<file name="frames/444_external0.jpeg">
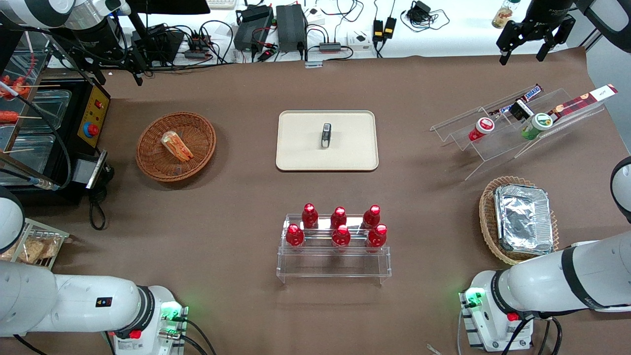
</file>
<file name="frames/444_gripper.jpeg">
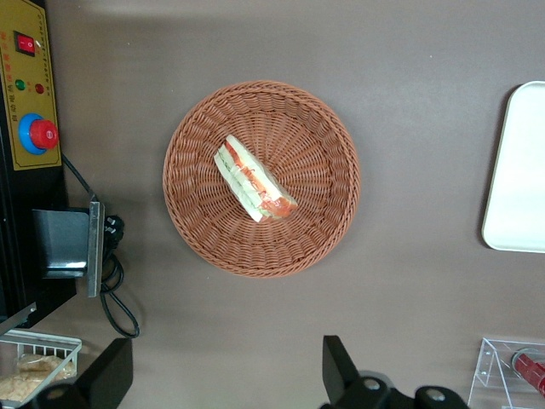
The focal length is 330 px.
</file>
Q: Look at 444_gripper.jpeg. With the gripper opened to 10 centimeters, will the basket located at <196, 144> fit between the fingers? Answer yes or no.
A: No
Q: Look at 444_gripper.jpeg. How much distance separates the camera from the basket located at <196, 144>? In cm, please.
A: 51.5
